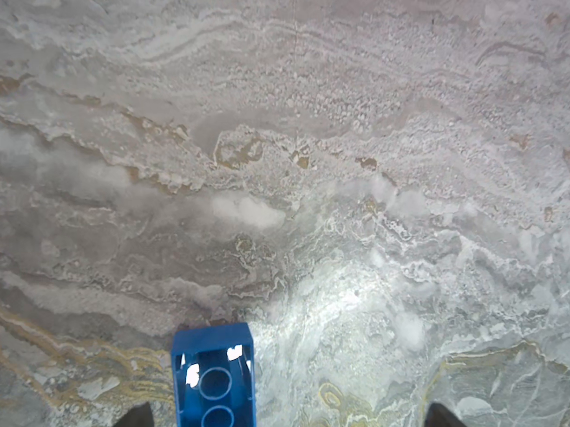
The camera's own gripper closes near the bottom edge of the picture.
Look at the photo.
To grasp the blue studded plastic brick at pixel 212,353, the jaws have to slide left.
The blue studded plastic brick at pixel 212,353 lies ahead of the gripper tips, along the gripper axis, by 3.5 centimeters.
